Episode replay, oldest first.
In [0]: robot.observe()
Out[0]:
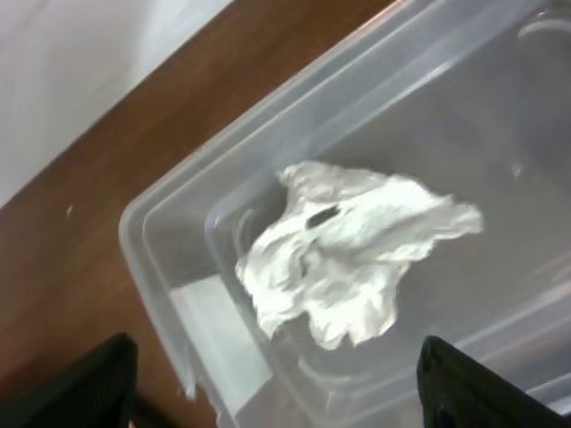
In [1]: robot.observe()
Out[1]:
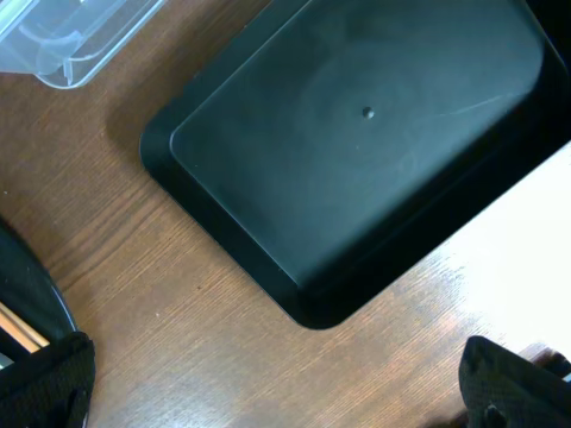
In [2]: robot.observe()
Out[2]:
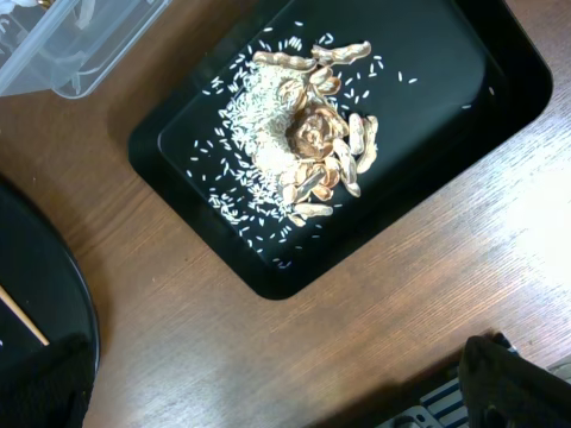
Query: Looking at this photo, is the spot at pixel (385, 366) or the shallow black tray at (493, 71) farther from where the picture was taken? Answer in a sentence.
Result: The spot at pixel (385, 366) is deeper.
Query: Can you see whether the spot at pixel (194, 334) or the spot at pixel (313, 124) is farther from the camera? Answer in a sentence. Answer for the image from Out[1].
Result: It would be the spot at pixel (194, 334).
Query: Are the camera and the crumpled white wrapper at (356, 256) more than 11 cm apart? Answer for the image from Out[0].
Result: Yes
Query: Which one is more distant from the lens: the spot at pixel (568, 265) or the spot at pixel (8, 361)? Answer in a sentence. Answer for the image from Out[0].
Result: The spot at pixel (8, 361) is further away.
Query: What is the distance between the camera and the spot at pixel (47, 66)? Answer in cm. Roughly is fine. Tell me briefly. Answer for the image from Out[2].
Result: Around 28 cm.
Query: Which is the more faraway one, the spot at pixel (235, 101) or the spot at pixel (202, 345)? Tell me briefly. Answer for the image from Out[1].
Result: the spot at pixel (202, 345)
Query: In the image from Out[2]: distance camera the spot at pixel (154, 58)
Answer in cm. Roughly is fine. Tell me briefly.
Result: 31 cm from the camera.
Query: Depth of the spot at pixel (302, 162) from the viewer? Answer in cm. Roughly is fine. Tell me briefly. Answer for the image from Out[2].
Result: 32 cm or so.
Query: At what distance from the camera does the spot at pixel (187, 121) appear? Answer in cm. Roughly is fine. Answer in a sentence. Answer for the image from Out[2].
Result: I'd say 32 cm.
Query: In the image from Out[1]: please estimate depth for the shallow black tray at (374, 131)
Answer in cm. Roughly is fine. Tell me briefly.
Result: About 28 cm.
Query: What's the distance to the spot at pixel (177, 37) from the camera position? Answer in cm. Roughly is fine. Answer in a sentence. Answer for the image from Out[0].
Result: It's 32 cm away.
